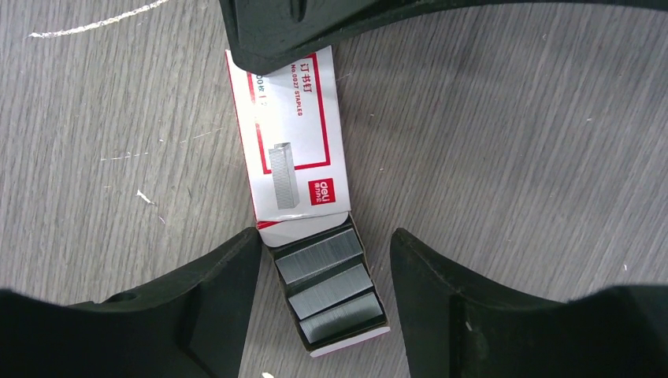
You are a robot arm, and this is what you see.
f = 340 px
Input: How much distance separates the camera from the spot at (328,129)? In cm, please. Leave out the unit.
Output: 13.1
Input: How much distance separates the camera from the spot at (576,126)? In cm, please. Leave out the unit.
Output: 15.1
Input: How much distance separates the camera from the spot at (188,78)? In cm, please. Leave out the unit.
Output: 13.7
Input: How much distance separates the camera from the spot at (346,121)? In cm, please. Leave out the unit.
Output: 14.4
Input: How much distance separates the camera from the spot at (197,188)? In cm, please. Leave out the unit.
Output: 14.6
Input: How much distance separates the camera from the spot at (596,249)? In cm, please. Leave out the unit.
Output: 16.3
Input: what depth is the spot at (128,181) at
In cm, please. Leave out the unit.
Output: 14.3
